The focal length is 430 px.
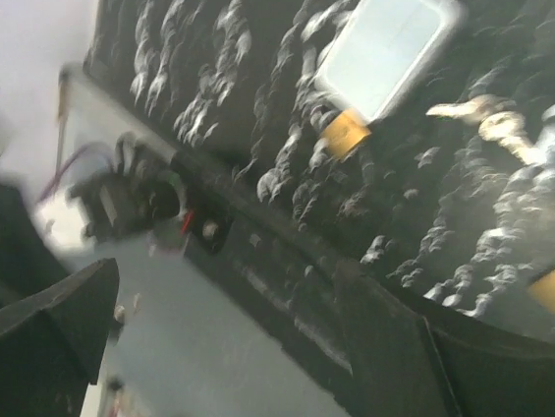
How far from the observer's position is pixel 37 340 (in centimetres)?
8.2

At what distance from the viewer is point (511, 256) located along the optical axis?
0.352 meters

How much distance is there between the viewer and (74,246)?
0.447m

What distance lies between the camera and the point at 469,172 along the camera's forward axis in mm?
357

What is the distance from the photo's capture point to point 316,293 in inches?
18.77

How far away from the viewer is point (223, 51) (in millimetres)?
476

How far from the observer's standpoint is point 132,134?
2.008 feet

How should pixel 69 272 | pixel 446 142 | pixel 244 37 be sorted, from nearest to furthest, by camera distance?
pixel 69 272, pixel 446 142, pixel 244 37

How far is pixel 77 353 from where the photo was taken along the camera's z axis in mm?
103

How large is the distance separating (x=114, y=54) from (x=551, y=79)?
0.527m

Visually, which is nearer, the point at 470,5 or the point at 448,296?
the point at 470,5

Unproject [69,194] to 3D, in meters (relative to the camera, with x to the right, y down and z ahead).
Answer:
(-0.230, -0.016, 0.448)

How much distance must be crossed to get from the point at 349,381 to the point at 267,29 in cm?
38.2

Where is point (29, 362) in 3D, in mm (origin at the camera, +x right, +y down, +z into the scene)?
(-48, 30, 78)

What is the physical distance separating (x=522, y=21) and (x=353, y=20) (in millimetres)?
119

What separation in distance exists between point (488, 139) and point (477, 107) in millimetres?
25

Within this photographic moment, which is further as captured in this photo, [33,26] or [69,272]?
[33,26]

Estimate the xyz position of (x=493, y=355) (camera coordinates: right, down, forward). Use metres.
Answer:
(0.031, 0.021, 0.065)

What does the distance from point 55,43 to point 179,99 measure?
0.283 metres

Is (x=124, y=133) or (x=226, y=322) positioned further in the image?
(x=124, y=133)

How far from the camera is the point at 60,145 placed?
29.69 inches

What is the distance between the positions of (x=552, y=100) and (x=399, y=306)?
28.7 cm

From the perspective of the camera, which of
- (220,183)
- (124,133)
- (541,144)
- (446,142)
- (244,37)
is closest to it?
(541,144)
